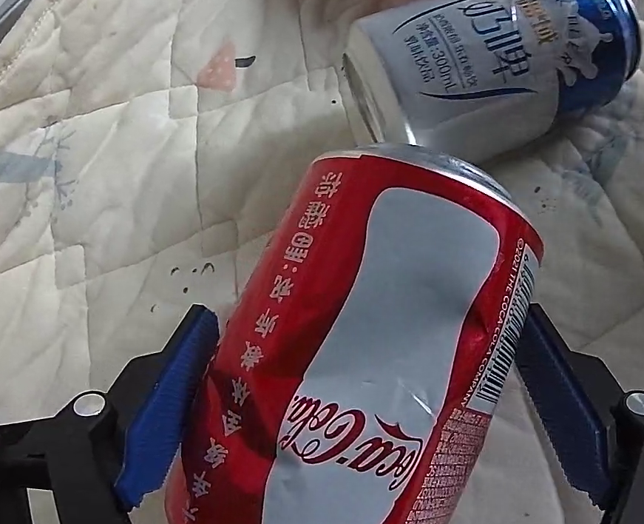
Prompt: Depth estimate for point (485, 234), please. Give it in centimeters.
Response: 8.9 cm.

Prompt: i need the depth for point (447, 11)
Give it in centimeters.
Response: Around 12.9 cm.

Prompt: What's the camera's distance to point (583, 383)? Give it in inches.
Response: The camera is 3.1 in from point (583, 383).

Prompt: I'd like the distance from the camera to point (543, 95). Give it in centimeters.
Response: The camera is 13.3 cm from point (543, 95).

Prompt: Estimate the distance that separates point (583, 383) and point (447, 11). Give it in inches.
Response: I get 4.7 in.

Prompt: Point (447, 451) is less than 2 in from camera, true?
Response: nope

